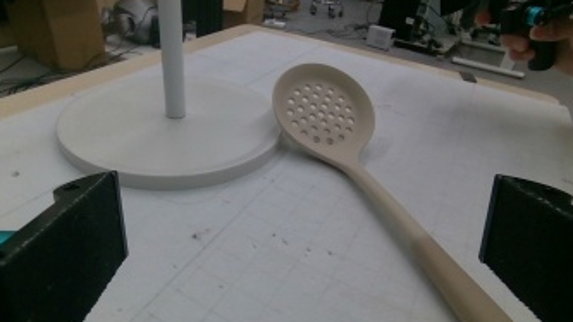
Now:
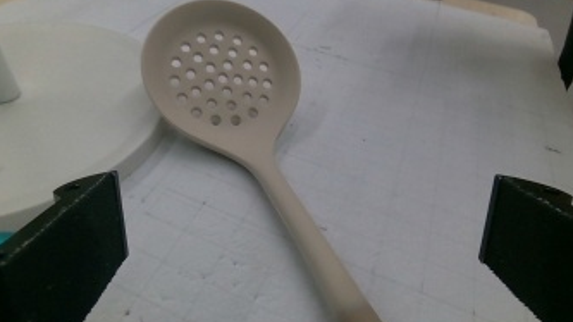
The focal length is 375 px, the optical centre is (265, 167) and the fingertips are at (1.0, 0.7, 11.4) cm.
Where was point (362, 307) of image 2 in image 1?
[427, 238]
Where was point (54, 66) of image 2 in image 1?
[202, 100]
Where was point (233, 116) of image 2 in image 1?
[327, 138]
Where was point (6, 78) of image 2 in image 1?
[182, 102]
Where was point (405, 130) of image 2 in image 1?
[451, 160]
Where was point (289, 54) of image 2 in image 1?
[367, 102]
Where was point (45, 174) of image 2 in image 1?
[204, 161]
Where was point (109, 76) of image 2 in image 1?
[240, 109]
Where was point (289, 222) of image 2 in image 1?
[374, 199]
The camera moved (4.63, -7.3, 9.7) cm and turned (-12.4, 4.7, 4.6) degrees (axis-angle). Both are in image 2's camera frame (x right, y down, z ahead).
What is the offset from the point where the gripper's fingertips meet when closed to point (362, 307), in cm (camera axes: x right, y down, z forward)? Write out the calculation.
Same point in image 1: (427, 238)
Lens distortion: small
Without the rotation = (427, 238) rotated by (12.4, -4.7, -4.6) degrees = (391, 144)
Parallax in y = 144 - 307 = -163 px
Pixels from centre = 144 - 167 = -23 px
Depth = (focal length × move down - pixels from centre × move ahead) / parallax = (375 × (-7.3) - (-23) × 9.7) / (-163) = (-2737.5 - (-223.1)) / (-163) = -2514.4 / (-163) = 15.4 cm
Right of the camera = (x - centre x) × depth / focal length = (362 - 265) × 15.4 / 375 = 4.0 cm
Down from the camera = (y - centre y) × depth / focal length = (307 - 167) × 15.4 / 375 = 5.7 cm
Offset = (right, down, depth) - fingertips = (4.0, 5.7, 15.4) - (1.0, 0.7, 11.4) = (3.0, 5.0, 4.0) cm
Between the fingers? no
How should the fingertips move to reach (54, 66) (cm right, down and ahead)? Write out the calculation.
Same point in image 1: (202, 100)
Lens distortion: small
Without the rotation = (202, 100) rotated by (12.4, -4.7, -4.6) degrees = (155, 17)
Parallax in x = 155 - 54 = 101 px
Pixels from centre = 155 - 265 = -110 px
Depth = (focal length × move right - pixels from centre × move ahead) / parallax = (375 × 4.63 - (-110) × 9.7) / 101 = (1736.25 - (-1067)) / 101 = 2803.25 / 101 = 27.8 cm
Right of the camera ≈ -15.8 cm
Down from the camera ≈ -7.6 cm
Offset = (right, down, depth) - fingertips = (-15.8, -7.6, 27.8) - (1.0, 0.7, 11.4) = (-16.8, -8.3, 16.4) cm
Between the fingers? no
